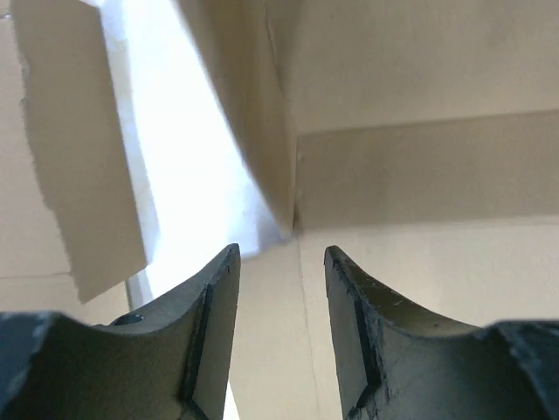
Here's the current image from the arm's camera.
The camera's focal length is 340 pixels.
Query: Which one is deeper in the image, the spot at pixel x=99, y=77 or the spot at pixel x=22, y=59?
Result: the spot at pixel x=99, y=77
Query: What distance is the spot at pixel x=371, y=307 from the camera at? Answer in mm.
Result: ~83 millimeters
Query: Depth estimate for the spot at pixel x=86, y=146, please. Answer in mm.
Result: ~209 millimeters
